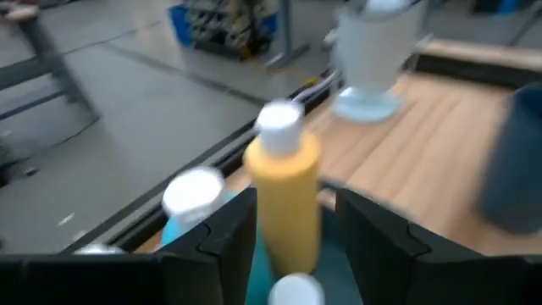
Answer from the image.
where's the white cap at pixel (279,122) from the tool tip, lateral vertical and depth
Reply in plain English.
0.7 cm to the left, 1.9 cm up and 5.7 cm forward, gripper frame.
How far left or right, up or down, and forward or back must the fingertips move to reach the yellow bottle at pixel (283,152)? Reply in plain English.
Move 0.4 cm to the left, 0.0 cm up and 5.9 cm forward.
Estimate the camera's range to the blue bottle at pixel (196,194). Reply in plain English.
Depth: 12.4 cm.
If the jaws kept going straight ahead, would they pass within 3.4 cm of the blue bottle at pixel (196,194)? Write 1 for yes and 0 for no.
0
